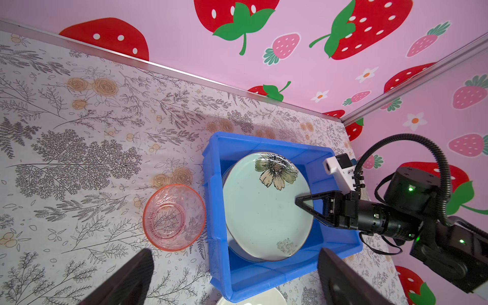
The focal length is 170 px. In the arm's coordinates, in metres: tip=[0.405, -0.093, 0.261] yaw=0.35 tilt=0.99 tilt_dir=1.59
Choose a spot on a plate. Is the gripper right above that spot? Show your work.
Plate: pixel (268, 225)
Going straight down, the gripper lands at: (179, 253)
Gap right in the picture ≈ 0.181 m
Gap up in the picture ≈ 0.045 m
Picture right, in the arm's axes = (cos(yaw), sin(yaw)) = (cos(0.35), sin(0.35)) = (0.939, 0.343)
Picture up, in the arm's axes = (-sin(yaw), cos(yaw)) = (-0.343, 0.939)
Move = gap right × picture right + gap up × picture up = 0.181 × (0.939, 0.343) + 0.045 × (-0.343, 0.939) = (0.155, 0.104) m
New position = tip + move = (0.405, -0.093) + (0.155, 0.104) = (0.560, 0.011) m
Distance to move = √(0.155² + 0.104²) = 0.187 m
Lined up (within 0.02 m)? 0.187 ≥ 0.02, so no
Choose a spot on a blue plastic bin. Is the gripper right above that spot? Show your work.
Blue plastic bin: pixel (241, 277)
Going straight down, the gripper lands at: (179, 253)
Gap right in the picture ≈ 0.113 m
Gap up in the picture ≈ -0.037 m
Picture right, in the arm's axes = (cos(yaw), sin(yaw)) = (cos(0.35), sin(0.35)) = (0.939, 0.343)
Picture up, in the arm's axes = (-sin(yaw), cos(yaw)) = (-0.343, 0.939)
Move = gap right × picture right + gap up × picture up = 0.113 × (0.939, 0.343) + (-0.037) × (-0.343, 0.939) = (0.119, 0.004) m
New position = tip + move = (0.405, -0.093) + (0.119, 0.004) = (0.524, -0.089) m
Distance to move = √(0.119² + 0.004²) = 0.119 m
Lined up (within 0.02 m)? 0.119 ≥ 0.02, so no
